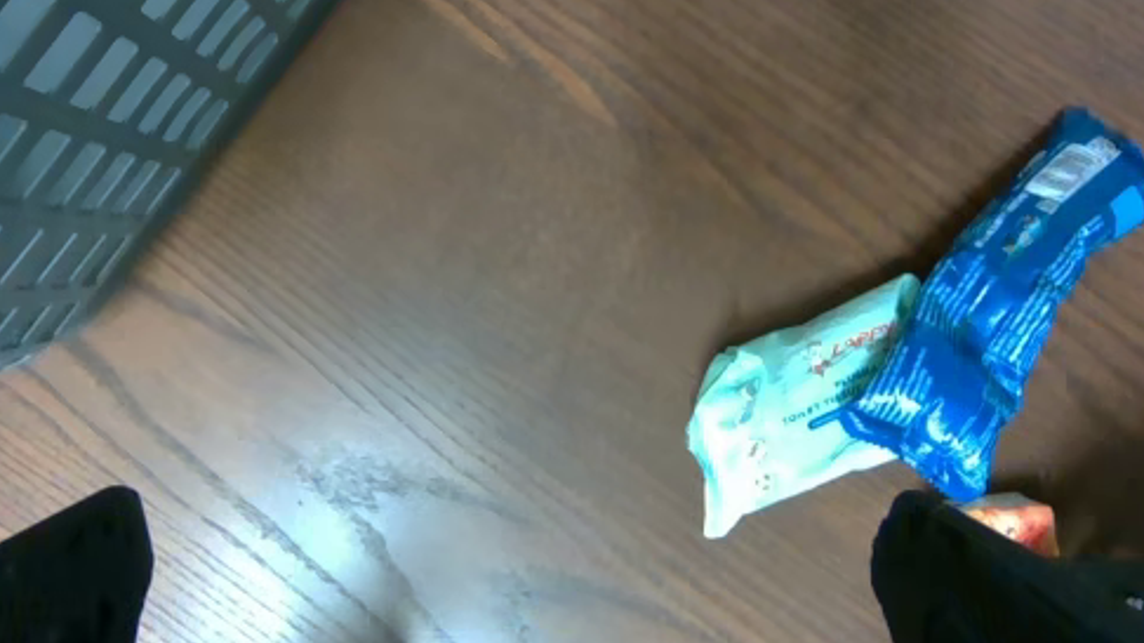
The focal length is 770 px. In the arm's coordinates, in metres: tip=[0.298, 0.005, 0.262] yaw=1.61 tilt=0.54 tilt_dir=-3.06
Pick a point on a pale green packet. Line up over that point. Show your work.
Pale green packet: at (770, 451)
Where the gripper would land: (519, 383)
Gap right in the picture ≈ 0.108 m
Gap up in the picture ≈ -0.026 m
Picture right, in the arm's axes = (cos(yaw), sin(yaw)) = (cos(1.61), sin(1.61)) = (-0.039, 0.999)
Picture up, in the arm's axes = (-sin(yaw), cos(yaw)) = (-0.999, -0.039)
Move = gap right × picture right + gap up × picture up = 0.108 × (-0.039, 0.999) + (-0.026) × (-0.999, -0.039) = (0.022, 0.109) m
Target = tip + move = (0.298, 0.005) + (0.022, 0.109) = (0.320, 0.114) m
Distance to move = √(0.022² + 0.109²) = 0.111 m
Lined up before the move (within 0.02 m)? 0.111 ≥ 0.02, so no
